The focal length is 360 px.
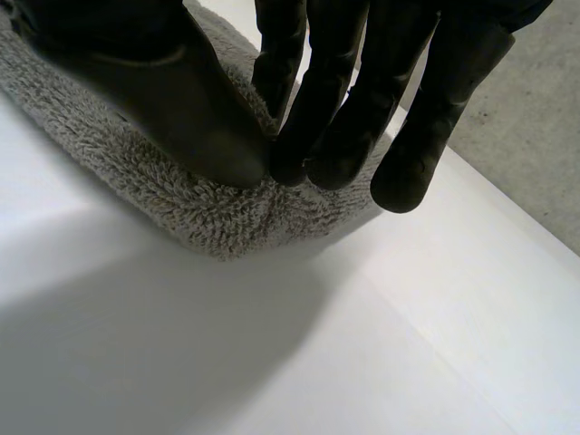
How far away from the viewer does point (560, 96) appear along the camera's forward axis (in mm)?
551

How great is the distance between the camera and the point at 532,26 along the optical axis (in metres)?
0.551

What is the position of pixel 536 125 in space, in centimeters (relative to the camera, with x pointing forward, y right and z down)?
(57.5, 40.7, -14.5)

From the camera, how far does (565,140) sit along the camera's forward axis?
55.9 cm

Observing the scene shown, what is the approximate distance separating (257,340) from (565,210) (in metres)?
0.613

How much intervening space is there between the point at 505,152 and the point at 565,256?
0.627ft

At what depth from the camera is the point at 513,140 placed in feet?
1.960

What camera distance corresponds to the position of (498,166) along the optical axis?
0.617 m

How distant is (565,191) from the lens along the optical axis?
1.885 feet

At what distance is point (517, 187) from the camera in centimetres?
61.0

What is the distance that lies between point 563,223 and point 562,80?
228 mm

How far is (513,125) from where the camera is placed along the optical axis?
0.592 metres

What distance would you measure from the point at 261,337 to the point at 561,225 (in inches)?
24.14

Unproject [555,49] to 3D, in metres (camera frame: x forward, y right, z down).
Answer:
(0.542, 0.411, -0.253)

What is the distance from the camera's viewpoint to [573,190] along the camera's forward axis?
1.867ft

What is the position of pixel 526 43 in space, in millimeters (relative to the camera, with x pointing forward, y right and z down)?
(558, 379, -271)
